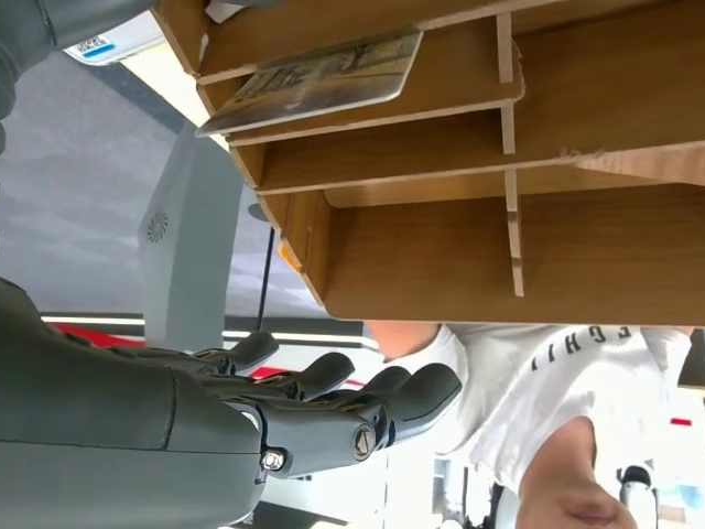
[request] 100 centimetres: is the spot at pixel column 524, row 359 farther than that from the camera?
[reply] no
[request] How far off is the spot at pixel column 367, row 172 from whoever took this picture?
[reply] 18.7 centimetres
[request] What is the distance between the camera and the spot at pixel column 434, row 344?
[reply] 72.6 centimetres
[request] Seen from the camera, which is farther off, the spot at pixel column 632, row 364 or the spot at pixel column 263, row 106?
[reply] the spot at pixel column 632, row 364
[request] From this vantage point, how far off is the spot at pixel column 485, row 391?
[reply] 76.2 centimetres
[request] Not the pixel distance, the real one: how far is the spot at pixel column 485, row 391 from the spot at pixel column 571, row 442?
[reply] 15.1 centimetres
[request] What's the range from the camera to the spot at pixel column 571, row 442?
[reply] 77.1 centimetres
